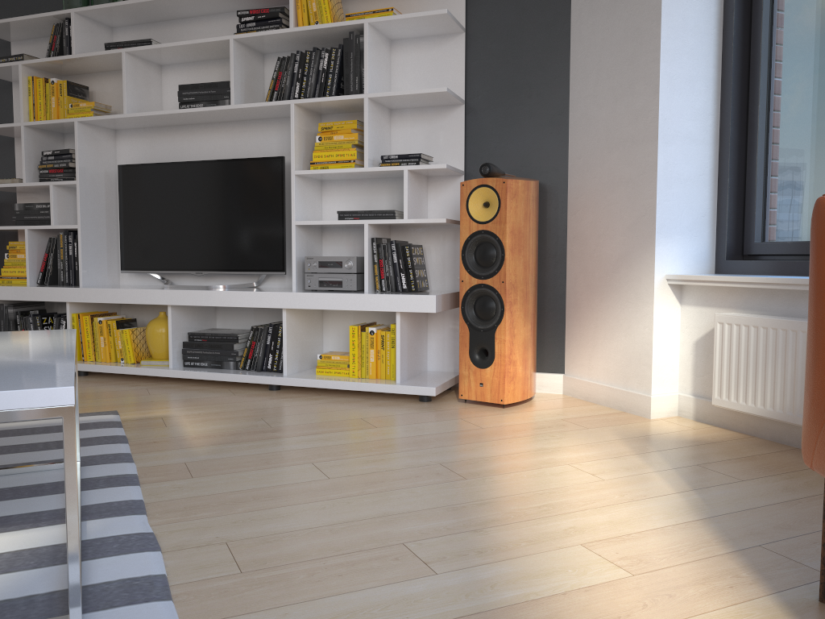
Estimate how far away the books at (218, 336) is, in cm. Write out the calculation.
Edge pixels: (188, 334), (248, 336)
Physical size ≈ 33.2 cm
Apparent size = √((248 − 188)² + (336 − 334)²) = 60 px
Focal length ≈ 710 px
Distance = focal length × physical size ÷ apparent size = 710 × 33.2 ÷ 60 = 392.9 cm
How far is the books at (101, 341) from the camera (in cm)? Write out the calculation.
Edge pixels: (104, 314), (100, 361)
Physical size ≈ 27.4 cm
Apparent size = √((104 − 100)² + (361 − 314)²) = 47 px
Distance = focal length × physical size ÷ apparent size = 710 × 27.4 ÷ 47 = 413.9 cm
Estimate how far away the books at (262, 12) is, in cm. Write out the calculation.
Edge pixels: (236, 12), (289, 11)
Physical size ≈ 27.5 cm
Apparent size = √((289 − 236)² + (12 − 11)²) = 53 px
Distance = focal length × physical size ÷ apparent size = 710 × 27.5 ÷ 53 = 368.4 cm
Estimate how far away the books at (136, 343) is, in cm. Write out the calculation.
Edge pixels: (135, 327), (135, 363)
Physical size ≈ 20.2 cm
Apparent size = 363 − 327 = 36 px
Distance = focal length × physical size ÷ apparent size = 710 × 20.2 ÷ 36 = 398.4 cm
